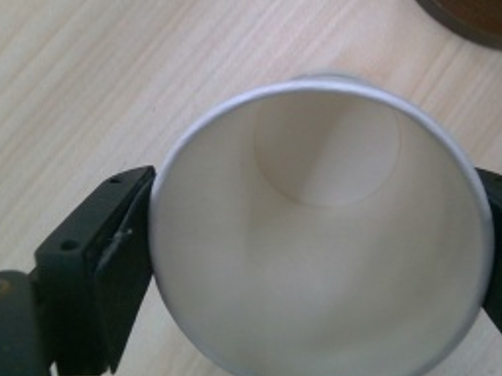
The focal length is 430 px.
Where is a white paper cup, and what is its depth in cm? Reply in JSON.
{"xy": [321, 231], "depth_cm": 12.3}
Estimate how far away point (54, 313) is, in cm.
6.5
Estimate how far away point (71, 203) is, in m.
0.174
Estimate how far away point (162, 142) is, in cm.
17.4
